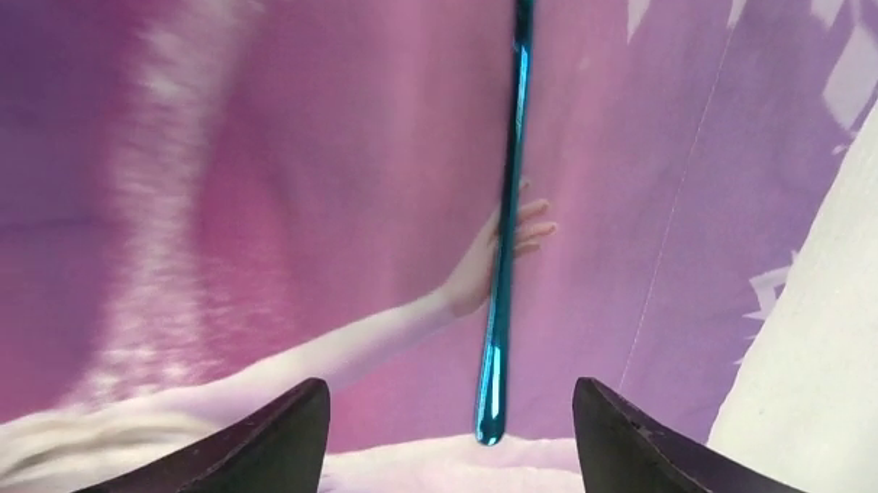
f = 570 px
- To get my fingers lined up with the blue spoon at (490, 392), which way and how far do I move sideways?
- 14 millimetres to the right.
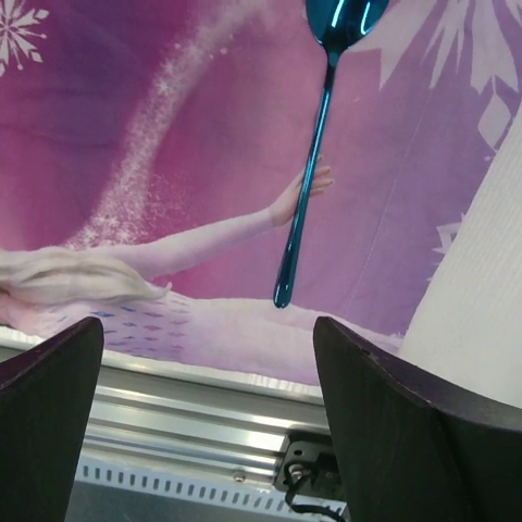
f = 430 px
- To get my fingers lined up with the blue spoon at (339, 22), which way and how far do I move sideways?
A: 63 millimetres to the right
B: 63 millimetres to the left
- A
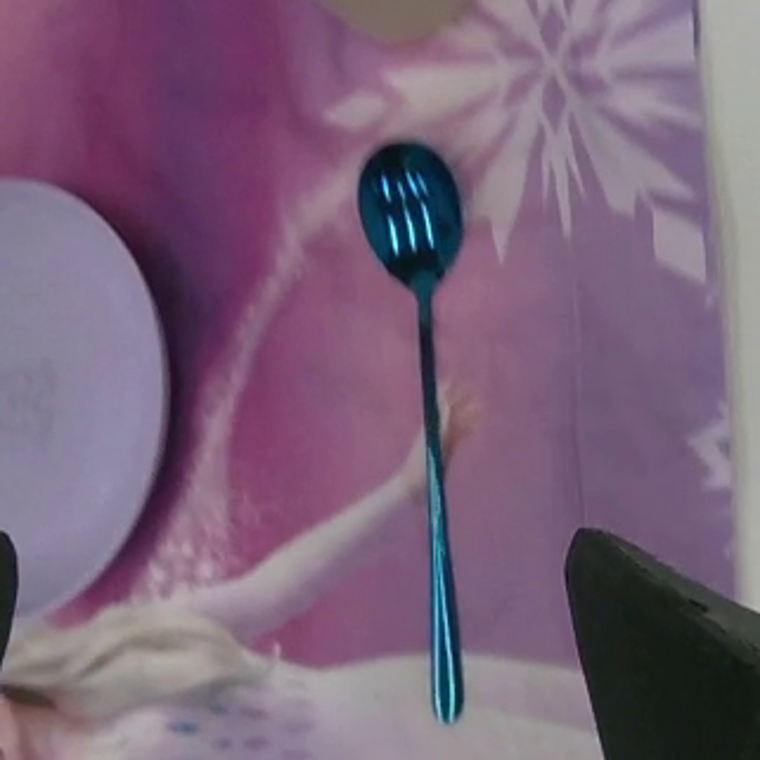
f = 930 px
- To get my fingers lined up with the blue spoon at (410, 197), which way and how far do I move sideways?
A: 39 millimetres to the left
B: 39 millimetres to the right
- B
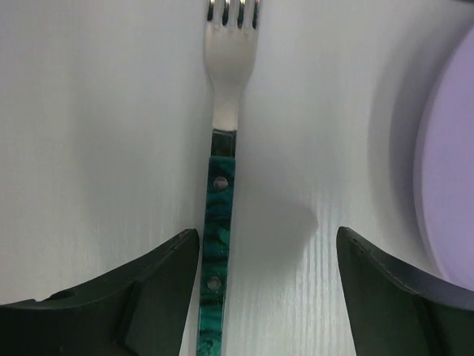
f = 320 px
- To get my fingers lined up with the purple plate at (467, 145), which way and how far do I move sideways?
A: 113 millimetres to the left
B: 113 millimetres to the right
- B
